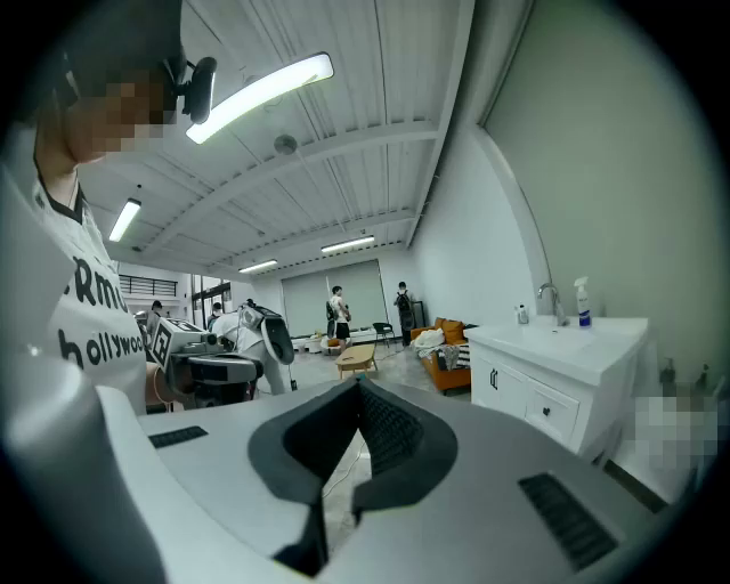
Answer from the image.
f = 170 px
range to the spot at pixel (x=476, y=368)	1.06 m
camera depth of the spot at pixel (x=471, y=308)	1.90 m
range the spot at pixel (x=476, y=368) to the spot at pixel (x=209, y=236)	4.33 m
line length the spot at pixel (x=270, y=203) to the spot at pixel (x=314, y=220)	0.91 m
